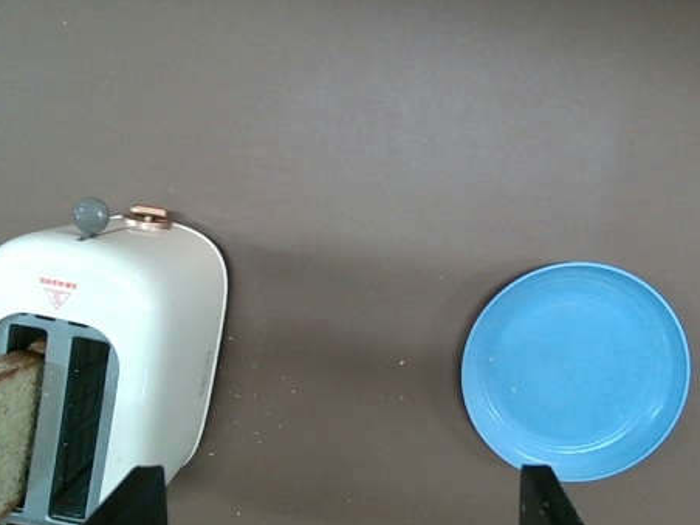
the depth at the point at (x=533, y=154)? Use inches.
The point at (x=533, y=154) sits about 20.3 in away.

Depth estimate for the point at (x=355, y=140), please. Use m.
Its depth is about 0.523 m.

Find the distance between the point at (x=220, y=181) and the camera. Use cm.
Looks like 53.6 cm.

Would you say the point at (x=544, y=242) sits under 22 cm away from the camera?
No

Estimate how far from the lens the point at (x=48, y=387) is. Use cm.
Roughly 40.3 cm.

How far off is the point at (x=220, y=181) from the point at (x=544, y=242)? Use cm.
The distance is about 29.1 cm.

